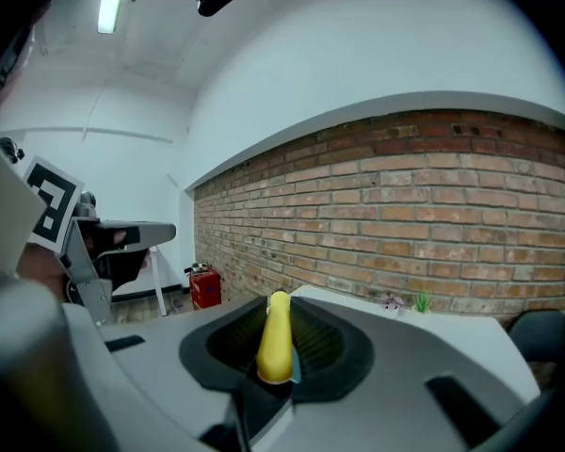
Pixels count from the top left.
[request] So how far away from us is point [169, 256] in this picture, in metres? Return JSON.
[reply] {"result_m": 1.540}
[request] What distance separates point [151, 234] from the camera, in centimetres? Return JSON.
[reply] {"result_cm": 12.8}
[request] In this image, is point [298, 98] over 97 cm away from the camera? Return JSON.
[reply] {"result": false}
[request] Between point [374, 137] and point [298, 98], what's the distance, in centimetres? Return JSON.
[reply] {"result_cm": 33.1}
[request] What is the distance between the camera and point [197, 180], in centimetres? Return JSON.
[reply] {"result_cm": 119.7}
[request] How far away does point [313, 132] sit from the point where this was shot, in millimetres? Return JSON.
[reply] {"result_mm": 532}
